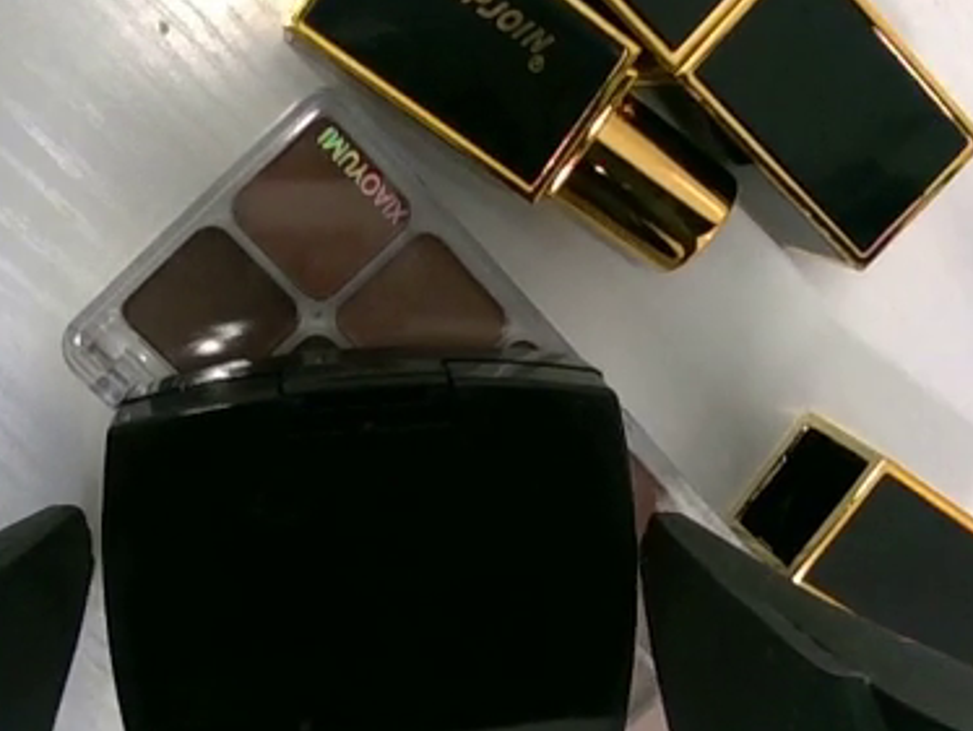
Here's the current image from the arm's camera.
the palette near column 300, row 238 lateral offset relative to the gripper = 8 mm to the left.
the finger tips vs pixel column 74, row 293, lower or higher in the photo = Lower.
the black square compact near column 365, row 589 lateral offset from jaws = 2 mm to the right.
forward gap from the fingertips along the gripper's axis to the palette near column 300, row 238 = 25 mm.
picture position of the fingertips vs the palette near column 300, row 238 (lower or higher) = Lower.
